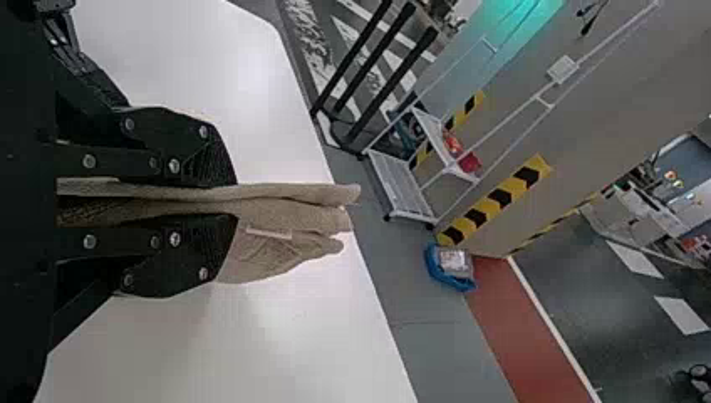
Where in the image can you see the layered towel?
[294, 215]

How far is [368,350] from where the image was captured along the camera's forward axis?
0.414 meters

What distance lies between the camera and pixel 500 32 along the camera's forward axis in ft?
7.445

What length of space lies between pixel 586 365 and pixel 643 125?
1681mm

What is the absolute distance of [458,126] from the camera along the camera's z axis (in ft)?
7.954

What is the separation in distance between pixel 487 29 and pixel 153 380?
2679 millimetres

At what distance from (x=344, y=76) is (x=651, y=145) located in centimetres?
234.9

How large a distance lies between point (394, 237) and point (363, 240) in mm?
274

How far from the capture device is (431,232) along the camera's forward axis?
2.403 meters

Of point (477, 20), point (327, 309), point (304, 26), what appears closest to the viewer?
point (327, 309)

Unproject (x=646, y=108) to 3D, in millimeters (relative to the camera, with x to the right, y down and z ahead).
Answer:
(1433, -460, 1810)

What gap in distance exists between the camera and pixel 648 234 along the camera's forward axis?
6.853 meters

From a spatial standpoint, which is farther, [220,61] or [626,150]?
[626,150]

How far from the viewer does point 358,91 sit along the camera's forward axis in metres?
3.214

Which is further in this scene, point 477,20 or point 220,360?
point 477,20

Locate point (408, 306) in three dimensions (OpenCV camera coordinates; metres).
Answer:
(0.231, 0.520, 1.779)

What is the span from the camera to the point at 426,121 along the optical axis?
224.5 centimetres

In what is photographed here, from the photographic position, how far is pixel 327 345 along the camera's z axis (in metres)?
0.389
